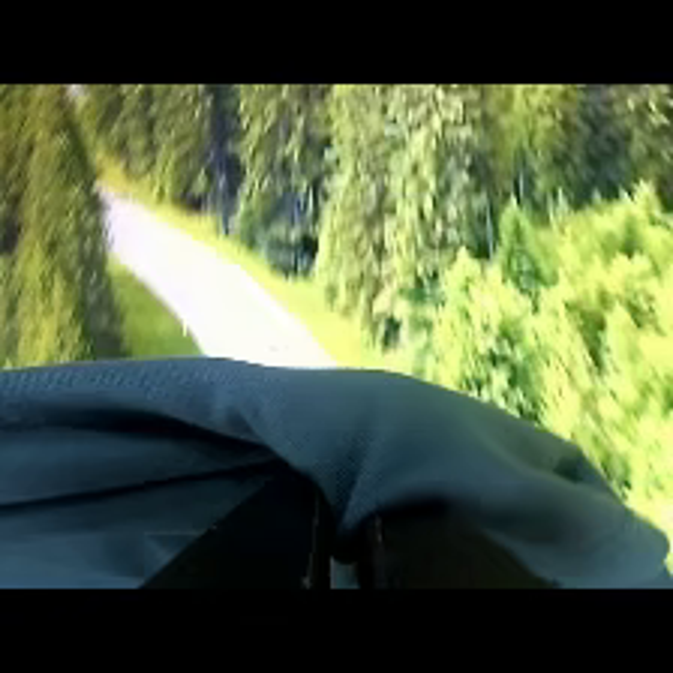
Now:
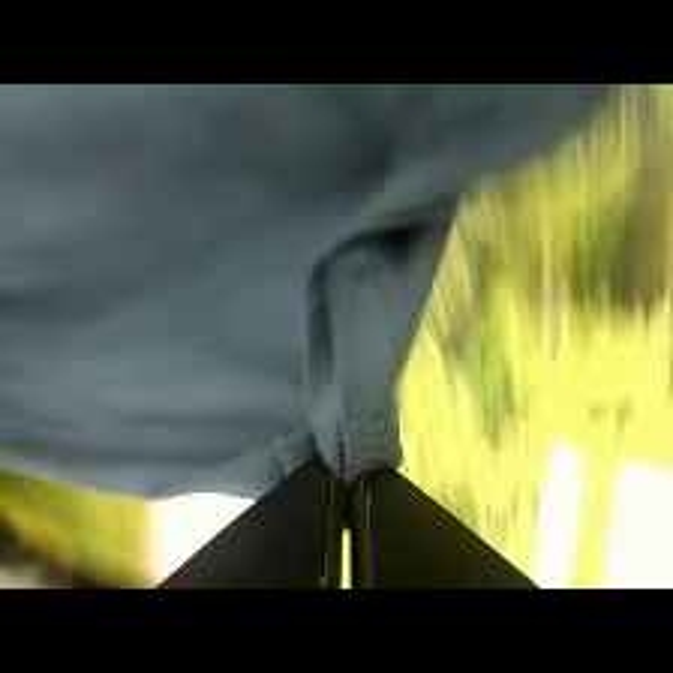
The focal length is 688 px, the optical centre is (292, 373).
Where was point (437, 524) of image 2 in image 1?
on the gripper
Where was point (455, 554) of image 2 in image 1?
on the gripper
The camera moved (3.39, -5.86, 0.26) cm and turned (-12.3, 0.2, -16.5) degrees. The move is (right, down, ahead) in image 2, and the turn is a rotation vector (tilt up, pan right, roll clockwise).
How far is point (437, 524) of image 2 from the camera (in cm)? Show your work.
Same point in image 1: it moves with the camera, so can't triangulate
Depth ~ 12.6 cm
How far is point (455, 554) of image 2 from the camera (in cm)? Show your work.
Same point in image 1: it moves with the camera, so can't triangulate
Depth ~ 11.6 cm
